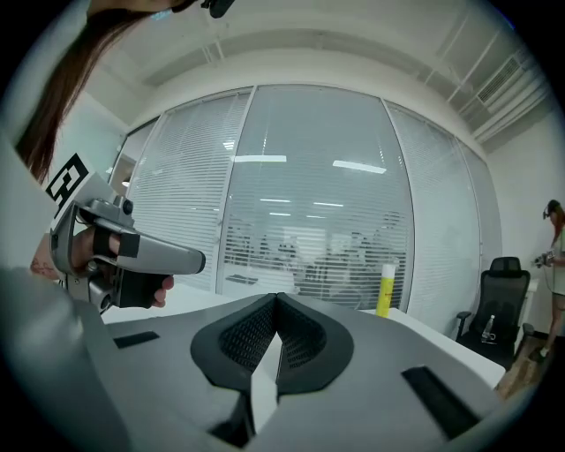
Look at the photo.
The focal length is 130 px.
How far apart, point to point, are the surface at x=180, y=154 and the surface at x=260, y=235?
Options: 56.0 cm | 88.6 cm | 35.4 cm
88.6 cm
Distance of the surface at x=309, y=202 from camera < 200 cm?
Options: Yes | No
Yes
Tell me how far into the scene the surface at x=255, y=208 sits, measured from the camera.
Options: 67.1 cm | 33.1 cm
67.1 cm
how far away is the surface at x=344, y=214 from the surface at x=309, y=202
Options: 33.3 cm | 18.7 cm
18.7 cm
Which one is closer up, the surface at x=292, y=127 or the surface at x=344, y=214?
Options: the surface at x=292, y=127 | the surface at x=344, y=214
the surface at x=344, y=214
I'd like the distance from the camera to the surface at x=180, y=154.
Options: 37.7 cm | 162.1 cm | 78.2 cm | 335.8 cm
78.2 cm
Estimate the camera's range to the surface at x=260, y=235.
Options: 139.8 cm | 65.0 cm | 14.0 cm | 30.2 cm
65.0 cm
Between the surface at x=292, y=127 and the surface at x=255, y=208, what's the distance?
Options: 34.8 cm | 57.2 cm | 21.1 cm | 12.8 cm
57.2 cm
